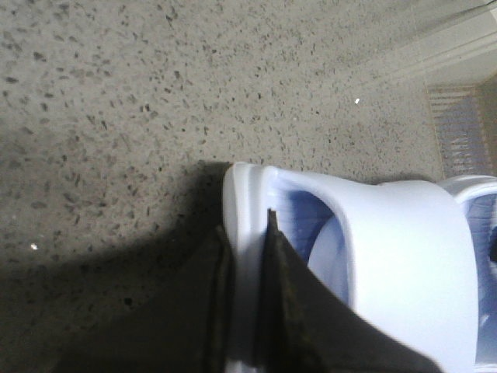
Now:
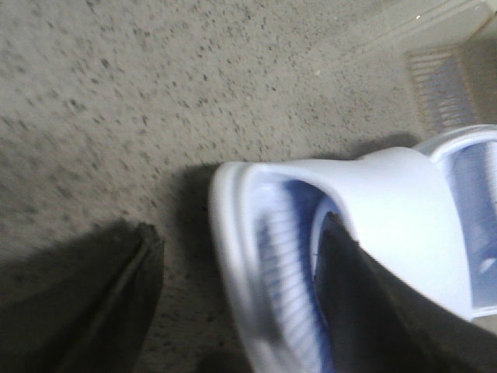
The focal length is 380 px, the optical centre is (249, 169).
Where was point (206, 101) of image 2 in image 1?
[259, 118]
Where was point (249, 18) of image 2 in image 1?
[301, 43]
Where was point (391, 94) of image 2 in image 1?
[421, 128]
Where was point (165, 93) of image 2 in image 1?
[225, 107]
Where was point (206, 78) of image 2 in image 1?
[260, 97]
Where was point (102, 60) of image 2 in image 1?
[175, 71]
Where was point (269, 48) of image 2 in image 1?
[316, 73]
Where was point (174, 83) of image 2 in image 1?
[233, 99]
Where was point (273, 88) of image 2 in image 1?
[317, 112]
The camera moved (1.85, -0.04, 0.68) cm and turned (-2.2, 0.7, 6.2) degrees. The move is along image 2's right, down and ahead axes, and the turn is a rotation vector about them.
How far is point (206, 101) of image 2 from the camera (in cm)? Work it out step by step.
In image 1: (259, 118)
Lens distortion: small
Without the rotation = (259, 118) rotated by (2.2, -0.7, -6.2) degrees = (248, 103)
Parallax in x = 248 - 206 = 42 px
Pixels from centre = 248 - 249 = -1 px
Depth = (focal length * move right - pixels from centre * move ahead) / parallax = (380 * 1.85 - (-1) * 0.68) / 42 = (703 - (-0.68)) / 42 = 703.68 / 42 = 16.8 cm
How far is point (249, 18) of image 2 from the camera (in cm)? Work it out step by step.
In image 1: (301, 43)
Lens distortion: small
Without the rotation = (301, 43) rotated by (2.2, -0.7, -6.2) degrees = (282, 22)
Parallax in x = 282 - 249 = 33 px
Pixels from centre = 282 - 249 = 33 px
Depth = (focal length * move right - pixels from centre * move ahead) / parallax = (380 * 1.85 - 33 * 0.68) / 33 = (703 - 22.44) / 33 = 680.56 / 33 = 20.6 cm
